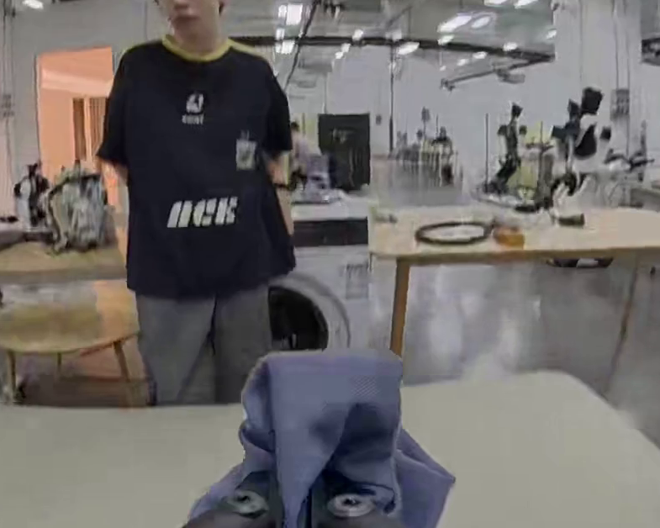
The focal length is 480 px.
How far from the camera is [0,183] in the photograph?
16.448 ft

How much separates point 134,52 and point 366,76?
6921 millimetres

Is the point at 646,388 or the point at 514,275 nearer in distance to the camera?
the point at 646,388

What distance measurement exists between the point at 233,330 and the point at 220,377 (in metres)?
0.139

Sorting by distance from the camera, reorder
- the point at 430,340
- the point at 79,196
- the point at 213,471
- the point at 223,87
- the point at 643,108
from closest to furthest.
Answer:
the point at 213,471 < the point at 223,87 < the point at 79,196 < the point at 430,340 < the point at 643,108

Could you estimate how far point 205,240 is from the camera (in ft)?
3.634

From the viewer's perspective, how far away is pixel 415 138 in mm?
7233

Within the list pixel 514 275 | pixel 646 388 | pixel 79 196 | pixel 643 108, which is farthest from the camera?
pixel 643 108

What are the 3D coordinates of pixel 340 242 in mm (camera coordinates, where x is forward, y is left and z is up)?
(1366, -32, 61)

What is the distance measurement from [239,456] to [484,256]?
38.94 inches

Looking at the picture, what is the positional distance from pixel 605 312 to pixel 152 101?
3.035 m

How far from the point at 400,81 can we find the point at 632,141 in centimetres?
362.2

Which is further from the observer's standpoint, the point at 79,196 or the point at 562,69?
the point at 562,69

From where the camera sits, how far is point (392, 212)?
196.5cm

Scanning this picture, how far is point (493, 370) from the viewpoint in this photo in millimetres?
2297

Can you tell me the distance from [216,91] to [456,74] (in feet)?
22.984

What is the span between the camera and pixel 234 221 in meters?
1.136

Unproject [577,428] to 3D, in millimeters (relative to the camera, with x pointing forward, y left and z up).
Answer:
(790, -466, -304)

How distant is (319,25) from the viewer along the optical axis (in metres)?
7.306

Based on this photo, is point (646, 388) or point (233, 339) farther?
point (646, 388)

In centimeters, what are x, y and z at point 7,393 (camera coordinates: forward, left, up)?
(166.6, 135.6, -55.3)

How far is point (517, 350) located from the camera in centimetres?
249.1

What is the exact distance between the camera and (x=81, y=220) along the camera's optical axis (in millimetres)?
1425
